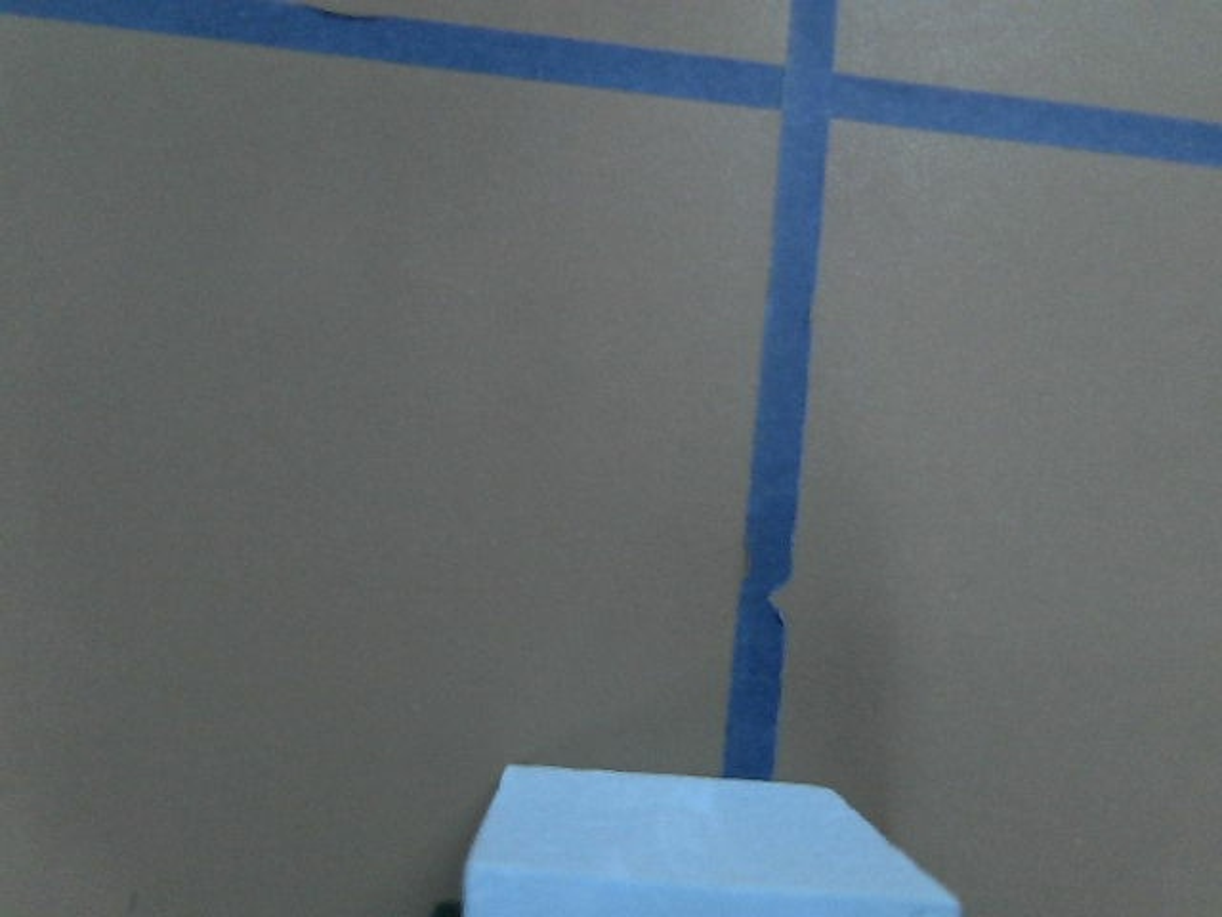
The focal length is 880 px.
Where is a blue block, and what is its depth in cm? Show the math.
Position in the image: (575, 841)
Opposite edges: (476, 841), (886, 841)
Apparent size = 886 − 476 = 410 px
Real size ≈ 5.9 cm
Distance from the camera = focal length × real size ÷ apparent size = 880 × 5.9 ÷ 410 = 12.7 cm
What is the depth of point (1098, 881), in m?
0.17
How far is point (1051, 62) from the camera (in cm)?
18.5
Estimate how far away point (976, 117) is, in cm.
18.3
